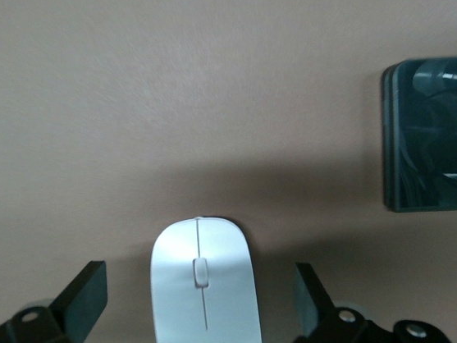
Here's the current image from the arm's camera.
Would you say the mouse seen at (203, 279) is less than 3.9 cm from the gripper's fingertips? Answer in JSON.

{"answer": true}

